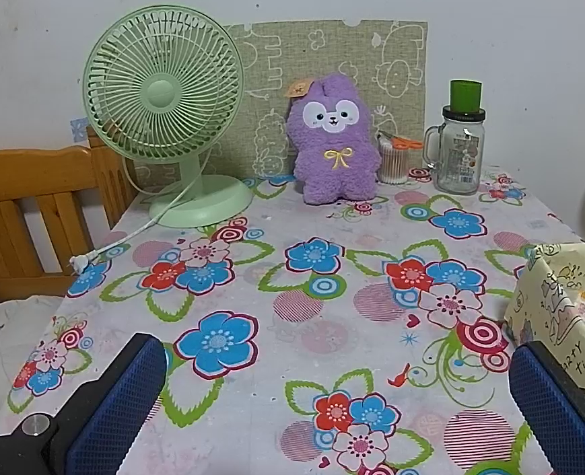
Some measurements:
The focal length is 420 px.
Q: I'd like to know the distance between the table at column 263, row 287 and the purple plush at column 333, row 139. Use m.
A: 0.282
Q: In the actual world, pixel column 318, row 5 is how far from the green fan at column 163, row 99, in m?
A: 0.343
Q: Give me the range from the camera to the green fan at column 163, row 99. Use m.
A: 0.484
Q: Kindly provide the distance between pixel column 42, row 208 and pixel column 16, row 280. Use m.
A: 0.230
Q: Pixel column 250, row 367 is how far from pixel column 220, row 230, in m?
A: 0.279
Q: pixel column 220, row 230 vs pixel column 42, row 208, which is further away
A: pixel column 42, row 208
